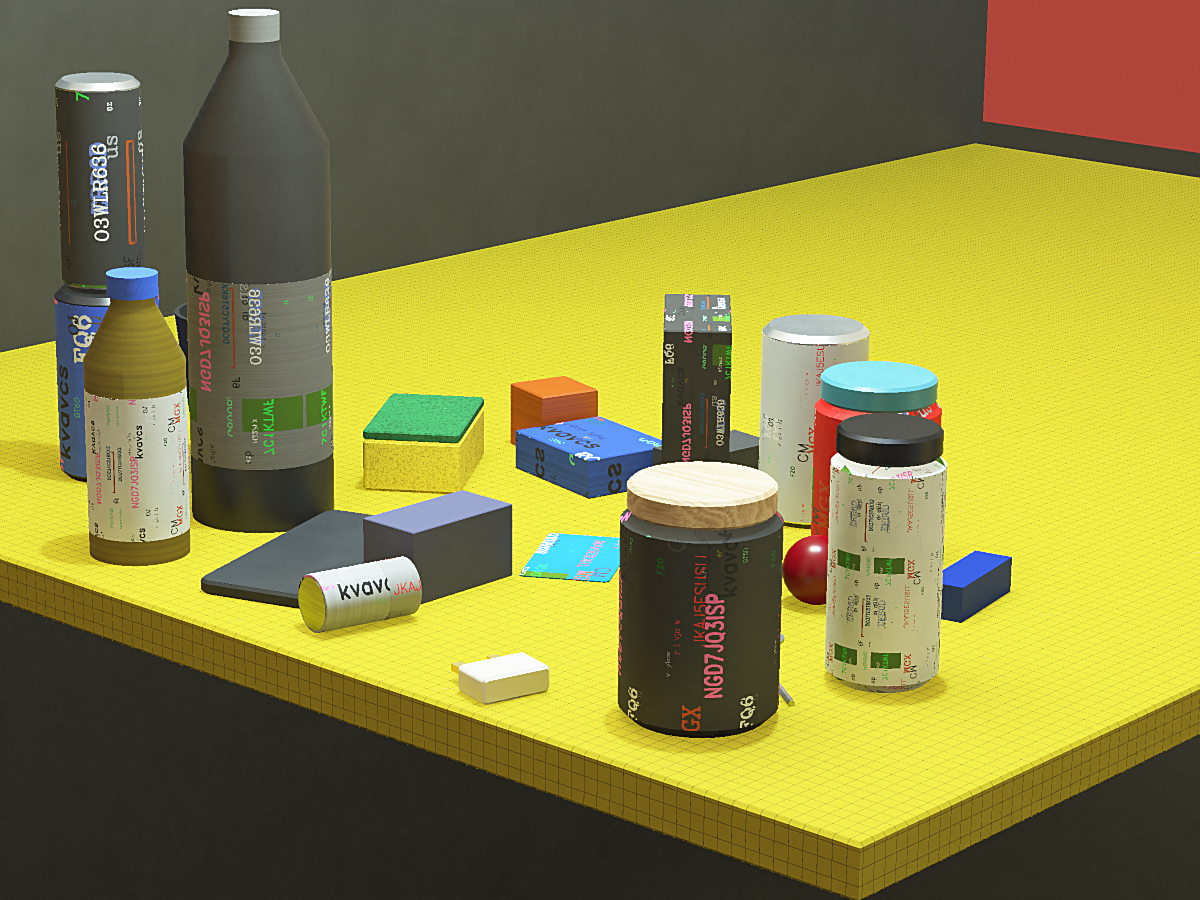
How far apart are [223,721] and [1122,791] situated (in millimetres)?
1035

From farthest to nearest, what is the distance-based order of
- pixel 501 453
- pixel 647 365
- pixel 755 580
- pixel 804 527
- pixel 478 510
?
pixel 647 365 → pixel 501 453 → pixel 804 527 → pixel 478 510 → pixel 755 580

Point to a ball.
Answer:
[807, 569]

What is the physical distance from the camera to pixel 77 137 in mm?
1972

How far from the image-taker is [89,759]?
8.196 feet

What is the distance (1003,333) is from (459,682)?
90.6 cm

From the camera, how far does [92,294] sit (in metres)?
2.000

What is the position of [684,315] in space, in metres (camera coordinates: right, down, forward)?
(0.047, -0.075, 1.764)

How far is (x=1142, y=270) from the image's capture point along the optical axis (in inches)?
105.22

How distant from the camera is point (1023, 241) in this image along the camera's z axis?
278.2 centimetres

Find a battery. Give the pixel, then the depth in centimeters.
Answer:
(359, 594), 174.2 centimeters

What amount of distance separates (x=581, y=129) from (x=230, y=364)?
94.7 centimetres

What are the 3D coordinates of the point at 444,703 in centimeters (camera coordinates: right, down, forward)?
(-8.1, 13.2, 164.3)

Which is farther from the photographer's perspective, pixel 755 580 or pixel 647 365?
pixel 647 365

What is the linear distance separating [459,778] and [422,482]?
871mm

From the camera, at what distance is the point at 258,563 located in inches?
72.47

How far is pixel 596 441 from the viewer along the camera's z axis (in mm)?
2037

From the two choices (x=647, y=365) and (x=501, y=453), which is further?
(x=647, y=365)

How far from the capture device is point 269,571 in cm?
182.7
